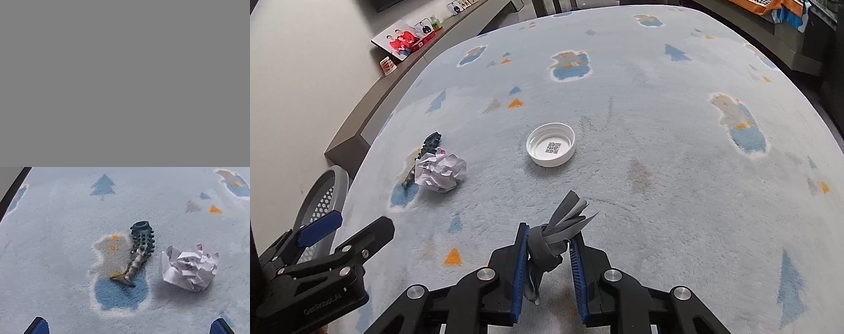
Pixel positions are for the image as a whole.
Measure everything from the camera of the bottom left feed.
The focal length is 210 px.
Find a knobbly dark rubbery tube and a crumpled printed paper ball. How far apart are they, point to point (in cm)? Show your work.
Knobbly dark rubbery tube: pixel (137, 253), depth ≈ 18.7 cm
Crumpled printed paper ball: pixel (189, 268), depth ≈ 16.3 cm
Offset in the image plane ≈ 4.3 cm
Depth offset = 18.7 - 16.3 = 2.4 cm
Total distance = √(offset in the image plane² + depth offset²) = √(4.3² + 2.4²) = 4.9 cm
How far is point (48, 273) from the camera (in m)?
0.187
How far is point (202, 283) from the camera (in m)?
0.163
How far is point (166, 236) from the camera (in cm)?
21.3
